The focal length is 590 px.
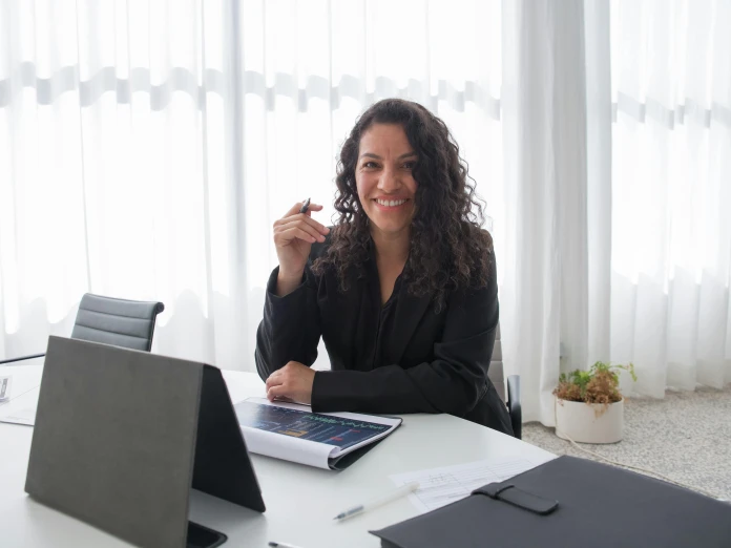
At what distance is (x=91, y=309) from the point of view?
203 cm

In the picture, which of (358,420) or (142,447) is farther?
(358,420)

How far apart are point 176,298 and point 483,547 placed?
7.88 ft

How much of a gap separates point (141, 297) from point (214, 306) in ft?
1.13

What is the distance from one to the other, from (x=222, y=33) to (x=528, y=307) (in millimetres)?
2066

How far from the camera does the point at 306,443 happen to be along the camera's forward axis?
3.18 ft

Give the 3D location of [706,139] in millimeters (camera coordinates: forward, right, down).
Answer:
(3586, 2054, -814)

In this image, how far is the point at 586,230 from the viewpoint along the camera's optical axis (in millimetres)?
3166

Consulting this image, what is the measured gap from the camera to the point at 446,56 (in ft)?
10.1

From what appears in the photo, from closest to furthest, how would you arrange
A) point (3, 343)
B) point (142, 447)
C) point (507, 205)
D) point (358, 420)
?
point (142, 447), point (358, 420), point (3, 343), point (507, 205)

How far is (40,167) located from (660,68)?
11.0 ft

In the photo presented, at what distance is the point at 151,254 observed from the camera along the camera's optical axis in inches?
109

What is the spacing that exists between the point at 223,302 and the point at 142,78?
1123 millimetres

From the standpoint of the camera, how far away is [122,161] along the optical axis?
2.72 m

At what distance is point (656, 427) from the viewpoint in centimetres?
305

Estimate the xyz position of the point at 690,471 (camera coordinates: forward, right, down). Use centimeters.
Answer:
(253, 138, 84)

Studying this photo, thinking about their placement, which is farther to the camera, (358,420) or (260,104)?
(260,104)

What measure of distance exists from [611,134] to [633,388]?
149 cm

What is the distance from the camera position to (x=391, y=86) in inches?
118

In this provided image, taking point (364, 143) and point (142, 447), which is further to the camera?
point (364, 143)

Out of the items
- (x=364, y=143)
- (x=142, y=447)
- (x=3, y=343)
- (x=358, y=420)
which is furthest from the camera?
(x=3, y=343)

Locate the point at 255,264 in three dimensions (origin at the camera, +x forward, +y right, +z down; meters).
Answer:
(2.90, -0.54, -0.05)

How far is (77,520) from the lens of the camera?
78 centimetres
